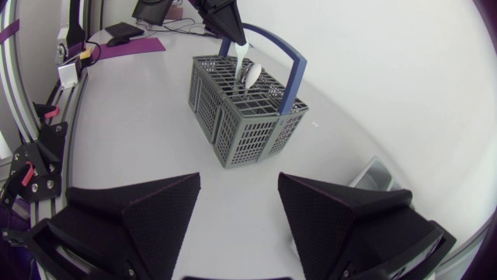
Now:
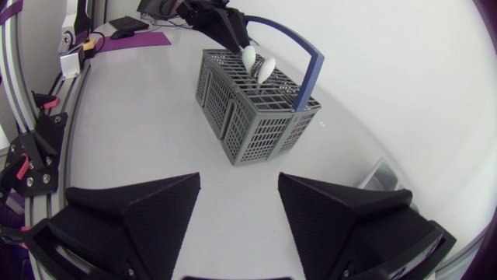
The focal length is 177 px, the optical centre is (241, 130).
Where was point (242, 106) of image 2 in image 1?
[229, 112]
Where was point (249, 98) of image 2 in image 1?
[235, 104]
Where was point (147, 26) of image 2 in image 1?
[142, 32]
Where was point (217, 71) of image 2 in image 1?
[206, 79]
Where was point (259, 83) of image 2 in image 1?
[247, 88]
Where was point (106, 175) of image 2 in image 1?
[106, 179]
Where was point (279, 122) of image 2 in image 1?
[265, 126]
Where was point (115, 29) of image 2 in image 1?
[111, 36]
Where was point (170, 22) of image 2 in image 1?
[165, 28]
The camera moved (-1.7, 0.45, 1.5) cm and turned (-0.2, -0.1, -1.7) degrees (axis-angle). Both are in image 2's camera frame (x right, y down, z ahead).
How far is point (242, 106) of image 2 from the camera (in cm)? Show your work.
Same point in image 1: (229, 112)
Lens distortion: small
Without the rotation = (229, 112) rotated by (0.2, 0.1, 1.7) degrees = (230, 111)
Disparity in x = 230 - 242 = -12 px
Pixels from centre = 230 - 241 = -11 px
Depth = (focal length * move right - pixels from centre * move ahead) / disparity = (177 * (-1.7) - (-11) * 1.5) / (-12) = (-300.9 - (-16.5)) / (-12) = -284.4 / (-12) = 23.7 cm
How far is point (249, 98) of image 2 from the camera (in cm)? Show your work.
Same point in image 1: (235, 104)
Lens distortion: small
Without the rotation = (235, 104) rotated by (0.2, 0.1, 1.7) degrees = (236, 103)
Disparity in x = 236 - 249 = -13 px
Pixels from centre = 236 - 241 = -5 px
Depth = (focal length * move right - pixels from centre * move ahead) / disparity = (177 * (-1.7) - (-5) * 1.5) / (-13) = (-300.9 - (-7.5)) / (-13) = -293.4 / (-13) = 22.6 cm
